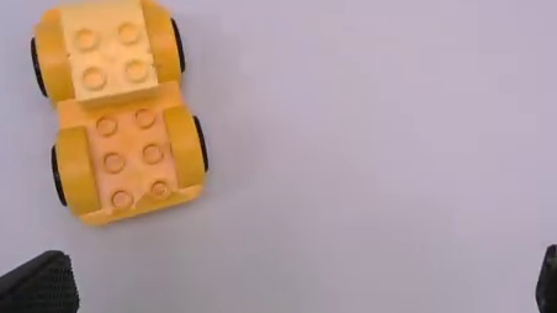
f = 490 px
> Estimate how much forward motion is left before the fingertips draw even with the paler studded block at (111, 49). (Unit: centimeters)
11 cm
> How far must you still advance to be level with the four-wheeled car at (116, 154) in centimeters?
10 cm
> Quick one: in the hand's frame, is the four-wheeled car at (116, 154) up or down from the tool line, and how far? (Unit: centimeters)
Down by 4 cm
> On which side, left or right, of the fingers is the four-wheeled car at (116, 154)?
Left
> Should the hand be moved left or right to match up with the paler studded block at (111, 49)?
Left
